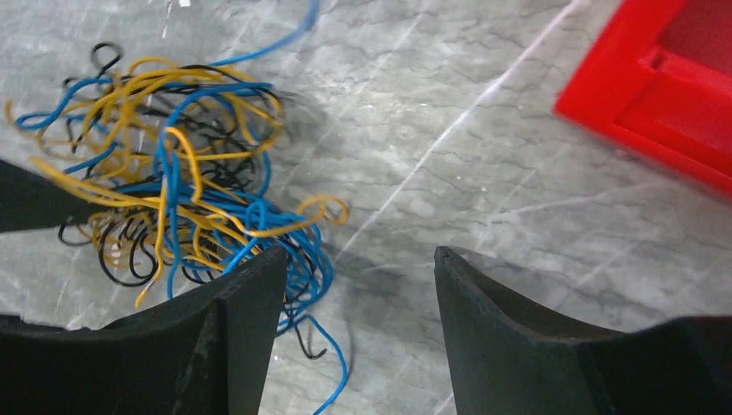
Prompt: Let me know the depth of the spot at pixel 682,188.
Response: 12.5 cm.

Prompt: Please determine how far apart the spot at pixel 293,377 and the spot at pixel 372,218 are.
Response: 9.1 cm.

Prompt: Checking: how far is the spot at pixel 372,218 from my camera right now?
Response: 16.2 cm.

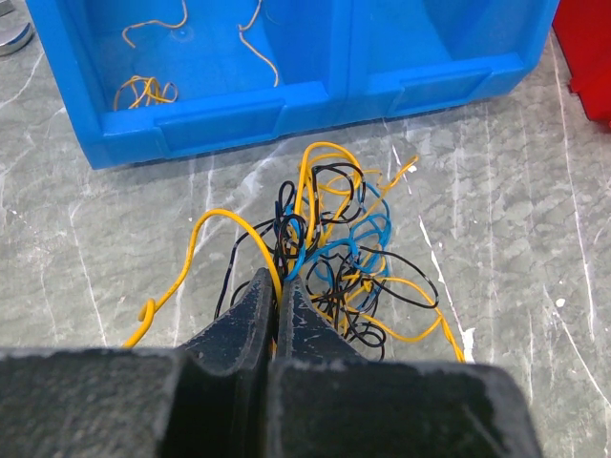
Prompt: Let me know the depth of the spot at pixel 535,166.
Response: 33.6 cm.

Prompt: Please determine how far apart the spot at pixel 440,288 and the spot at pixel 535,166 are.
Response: 14.3 cm.

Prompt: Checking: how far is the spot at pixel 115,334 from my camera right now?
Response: 22.8 cm.

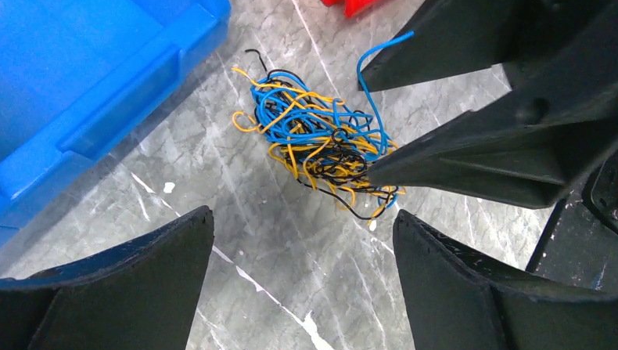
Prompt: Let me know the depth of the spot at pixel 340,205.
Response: 24.4 cm.

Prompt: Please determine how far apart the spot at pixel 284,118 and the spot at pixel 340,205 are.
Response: 7.6 cm.

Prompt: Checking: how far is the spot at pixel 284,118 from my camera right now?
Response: 21.3 cm.

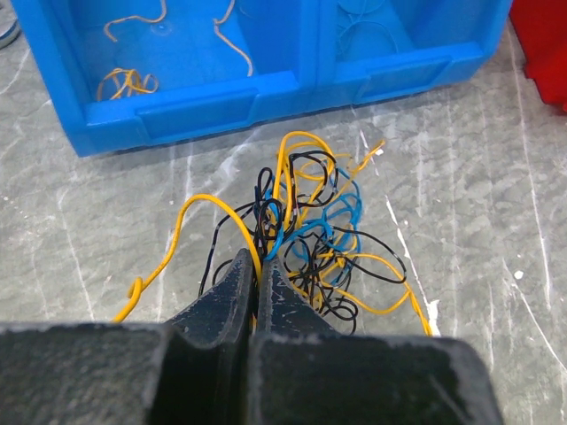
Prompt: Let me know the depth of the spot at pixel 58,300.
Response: 22.3 cm.

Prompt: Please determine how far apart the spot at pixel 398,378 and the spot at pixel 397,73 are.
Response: 27.6 cm.

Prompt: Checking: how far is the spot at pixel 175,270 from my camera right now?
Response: 24.3 cm.

